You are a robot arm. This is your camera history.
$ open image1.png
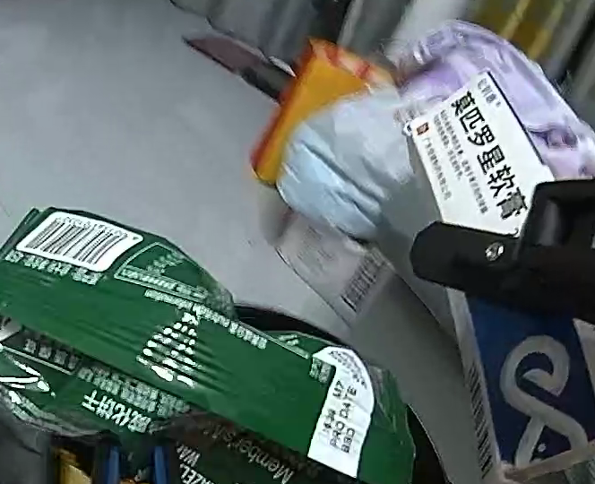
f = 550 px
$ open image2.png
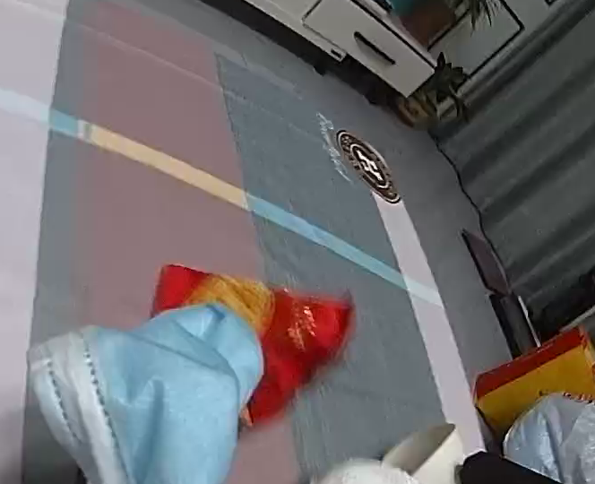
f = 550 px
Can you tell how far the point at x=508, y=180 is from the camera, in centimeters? approx. 245.9 cm
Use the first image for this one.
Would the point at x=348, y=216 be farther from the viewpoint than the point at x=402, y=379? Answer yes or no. yes
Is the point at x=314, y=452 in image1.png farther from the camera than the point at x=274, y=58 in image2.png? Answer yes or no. no
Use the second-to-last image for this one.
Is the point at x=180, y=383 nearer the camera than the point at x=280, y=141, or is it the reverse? the point at x=180, y=383
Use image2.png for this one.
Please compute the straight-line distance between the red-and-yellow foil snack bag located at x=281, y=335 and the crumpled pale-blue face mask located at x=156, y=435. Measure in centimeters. approx. 12.7 cm
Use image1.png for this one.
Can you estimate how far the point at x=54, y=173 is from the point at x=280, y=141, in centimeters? approx. 51.9 cm
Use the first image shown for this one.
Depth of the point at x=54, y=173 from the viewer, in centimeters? approx. 100.9 cm
